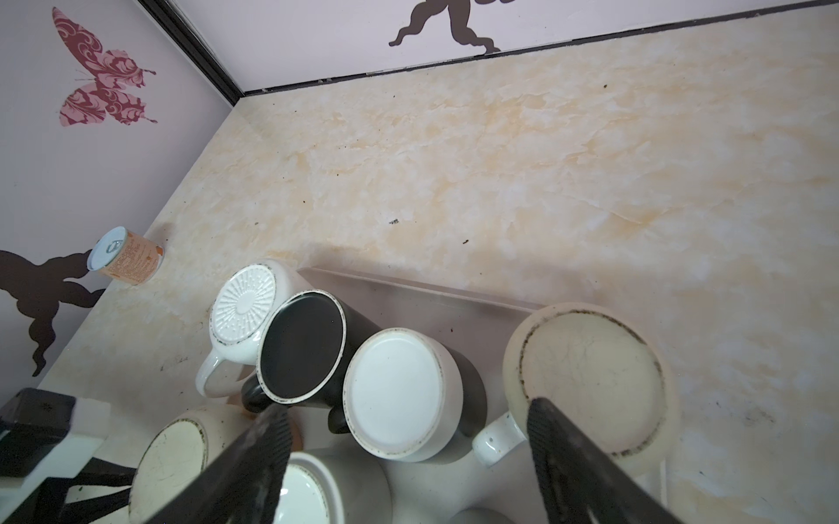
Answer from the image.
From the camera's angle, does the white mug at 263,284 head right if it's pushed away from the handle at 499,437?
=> no
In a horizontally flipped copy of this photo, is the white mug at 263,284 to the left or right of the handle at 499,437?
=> right
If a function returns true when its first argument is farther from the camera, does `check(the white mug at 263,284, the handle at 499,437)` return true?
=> yes
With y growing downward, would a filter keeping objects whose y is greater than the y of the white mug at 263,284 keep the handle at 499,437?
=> yes
